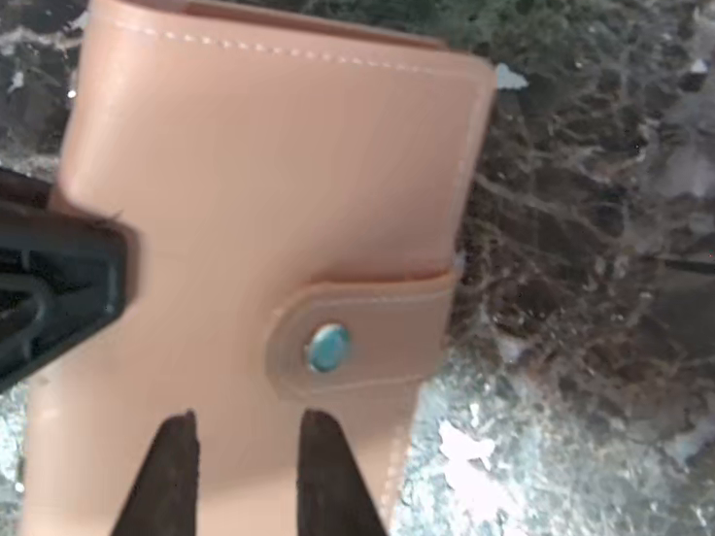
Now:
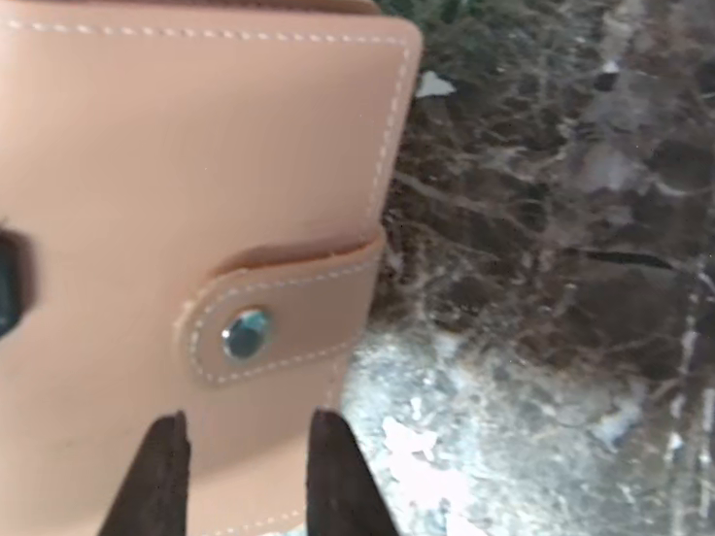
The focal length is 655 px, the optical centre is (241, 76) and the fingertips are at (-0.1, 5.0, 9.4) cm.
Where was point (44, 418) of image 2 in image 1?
[135, 410]
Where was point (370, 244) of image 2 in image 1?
[446, 273]
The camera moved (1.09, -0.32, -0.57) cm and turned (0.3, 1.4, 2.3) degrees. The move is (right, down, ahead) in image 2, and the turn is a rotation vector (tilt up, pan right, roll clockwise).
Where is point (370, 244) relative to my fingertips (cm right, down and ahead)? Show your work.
In image 1: (446, 273)
Lens distortion: small
Corrected for the turn = (446, 273) rotated by (-0.3, -1.4, -2.3) degrees = (437, 267)
Disparity in x = 437 - 370 = 67 px
Pixels from centre = 437 - 241 = 196 px
Depth = (focal length * move right - pixels from centre * move ahead) / disparity = (655 * 1.09 - 196 * (-0.57)) / 67 = (713.95 - (-111.72)) / 67 = 825.67 / 67 = 12.3 cm
Right of the camera: about 2.4 cm
Down from the camera: about 2.9 cm
From the fingertips = (right, down, depth) - fingertips = (2.4, 2.9, 12.3) - (-0.1, 5.0, 9.4) = (2.5, -2.1, 2.9) cm
Between the fingers? no
